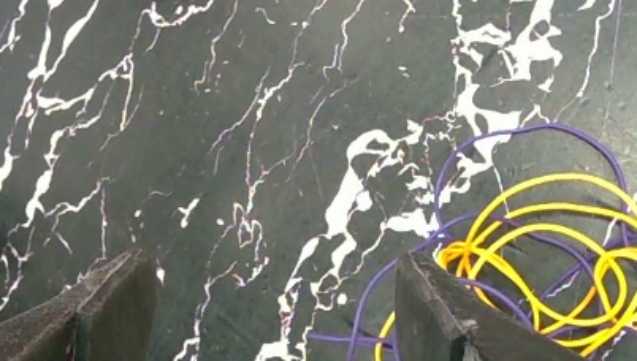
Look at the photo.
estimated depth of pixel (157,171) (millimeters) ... 348
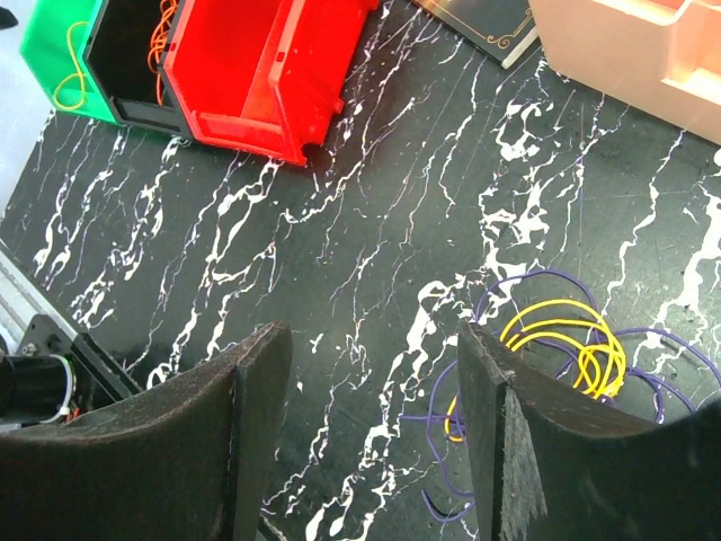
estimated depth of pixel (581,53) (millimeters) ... 269
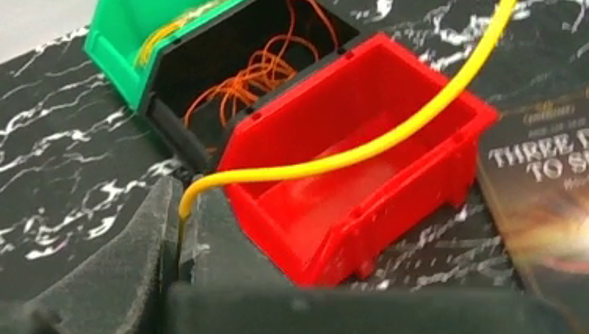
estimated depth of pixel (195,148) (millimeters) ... 534
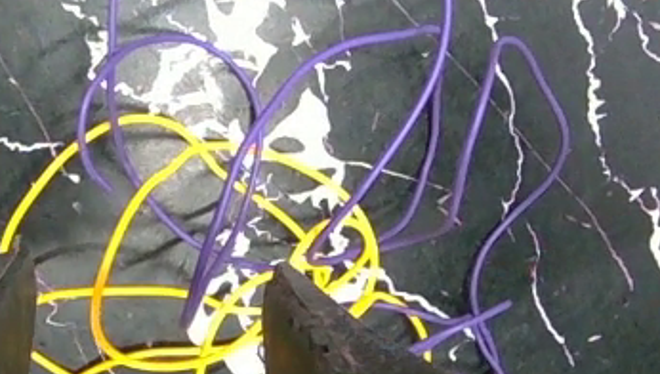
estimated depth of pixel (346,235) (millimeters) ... 232
